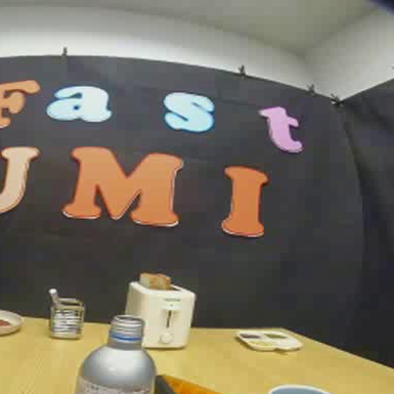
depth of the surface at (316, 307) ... 38.3 in.
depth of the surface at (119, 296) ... 32.0 in.
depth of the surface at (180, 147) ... 37.8 in.
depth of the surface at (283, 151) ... 41.7 in.
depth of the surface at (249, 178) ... 39.3 in.
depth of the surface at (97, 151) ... 35.0 in.
